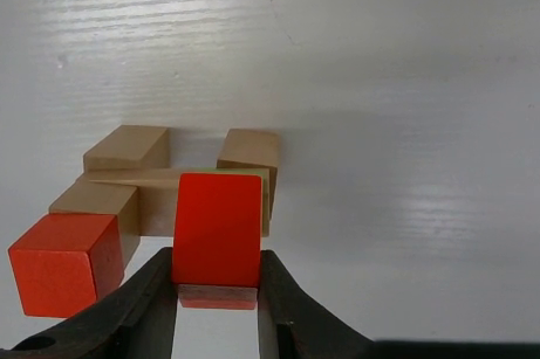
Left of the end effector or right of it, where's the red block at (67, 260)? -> The red block at (67, 260)? left.
